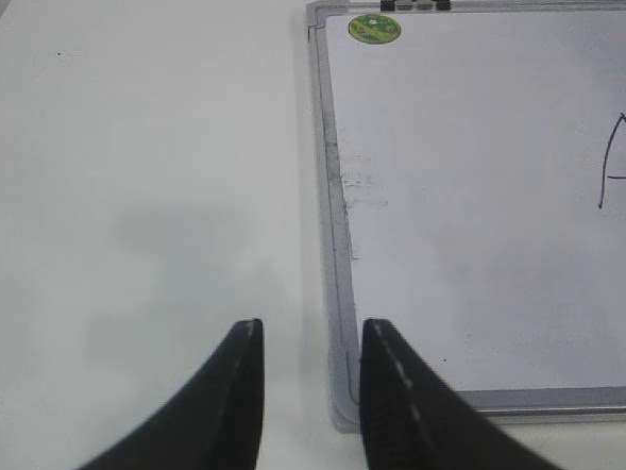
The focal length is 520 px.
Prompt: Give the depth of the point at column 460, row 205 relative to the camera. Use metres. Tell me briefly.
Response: The z-distance from the camera to the point at column 460, row 205 is 0.388 m.

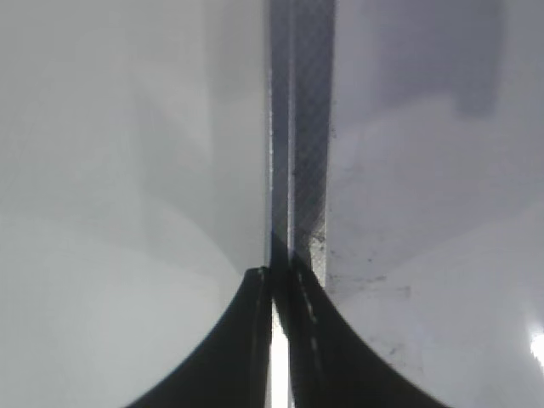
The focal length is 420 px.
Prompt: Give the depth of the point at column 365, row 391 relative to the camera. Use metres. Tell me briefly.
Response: The z-distance from the camera to the point at column 365, row 391 is 0.064 m.

